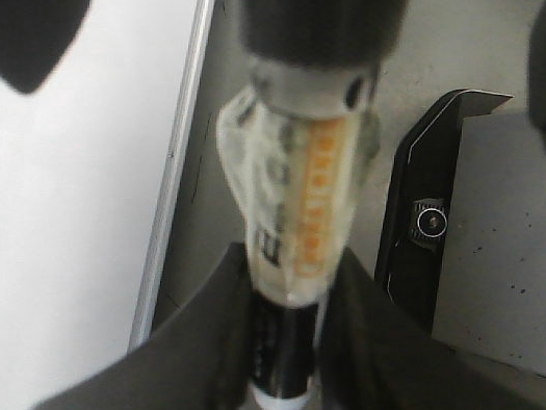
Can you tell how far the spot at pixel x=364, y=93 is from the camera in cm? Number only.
7.2
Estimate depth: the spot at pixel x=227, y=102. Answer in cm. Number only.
110.4
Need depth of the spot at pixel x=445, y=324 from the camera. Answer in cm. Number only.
79.7
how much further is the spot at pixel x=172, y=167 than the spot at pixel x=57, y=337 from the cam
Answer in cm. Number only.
5.8
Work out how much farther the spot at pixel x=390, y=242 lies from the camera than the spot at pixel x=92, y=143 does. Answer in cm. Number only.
61.2
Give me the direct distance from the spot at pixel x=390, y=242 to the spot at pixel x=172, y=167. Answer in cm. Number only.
64.0
